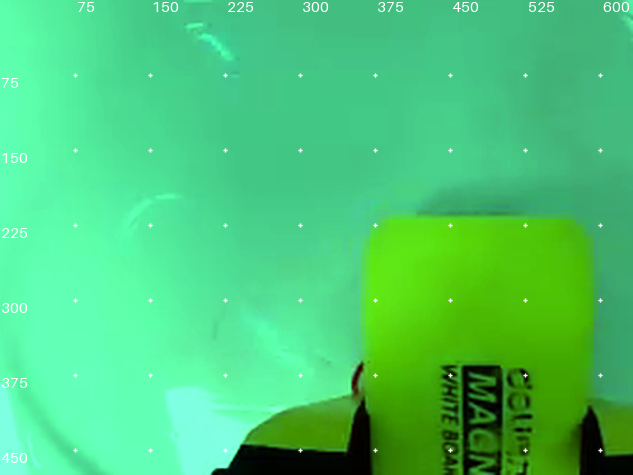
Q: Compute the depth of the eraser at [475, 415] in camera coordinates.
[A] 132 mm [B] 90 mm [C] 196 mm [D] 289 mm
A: [B]
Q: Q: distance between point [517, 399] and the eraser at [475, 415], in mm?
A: 9 mm
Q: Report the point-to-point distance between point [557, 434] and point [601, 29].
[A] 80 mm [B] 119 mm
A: [B]
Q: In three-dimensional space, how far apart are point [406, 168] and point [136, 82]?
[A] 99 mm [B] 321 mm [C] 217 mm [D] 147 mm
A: [A]
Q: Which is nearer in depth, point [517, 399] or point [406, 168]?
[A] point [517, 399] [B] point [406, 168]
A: [A]
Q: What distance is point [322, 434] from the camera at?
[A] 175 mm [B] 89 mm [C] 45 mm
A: [B]
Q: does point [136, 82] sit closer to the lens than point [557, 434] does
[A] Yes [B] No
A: [B]
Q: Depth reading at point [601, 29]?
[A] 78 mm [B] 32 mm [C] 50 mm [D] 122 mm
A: [D]
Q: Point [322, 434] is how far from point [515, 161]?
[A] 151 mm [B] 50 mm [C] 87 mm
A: [C]
